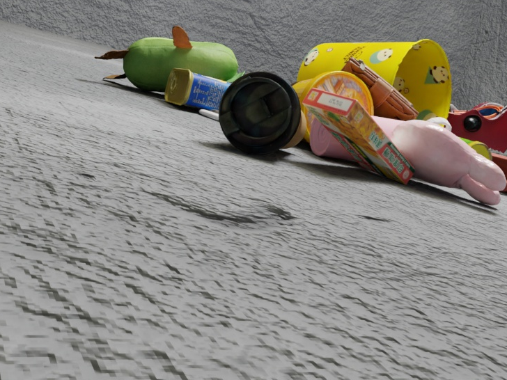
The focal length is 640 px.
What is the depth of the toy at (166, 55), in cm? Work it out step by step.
Opposite edges: (106, 77), (235, 56)
Real span parallel to the image plane ≈ 22.8 cm
Span in pixels = √((235 − 106)² + (77 − 56)²) = 131 px
Distance = focal length × real span / span in pixels = 640 × 22.8 / 131 = 111.4 cm
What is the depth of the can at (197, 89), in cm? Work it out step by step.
Opposite edges: (166, 83), (221, 99)
Real span parallel to the image plane ≈ 9.2 cm
Span in pixels = √((221 − 166)² + (99 − 83)²) = 57 px
Distance = focal length × real span / span in pixels = 640 × 9.2 / 57 = 103.3 cm
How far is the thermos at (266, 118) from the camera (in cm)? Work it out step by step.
Opposite edges: (218, 113), (301, 113)
Real span parallel to the image plane ≈ 9.7 cm
Span in pixels = 301 − 218 = 83 px
Distance = focal length × real span / span in pixels = 640 × 9.7 / 83 = 74.8 cm
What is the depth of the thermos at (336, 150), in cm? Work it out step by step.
Opposite edges: (307, 134), (450, 130)
Real span parallel to the image plane ≈ 19.9 cm
Span in pixels = √((450 − 307)² + (134 − 130)²) = 143 px
Distance = focal length × real span / span in pixels = 640 × 19.9 / 143 = 89.1 cm
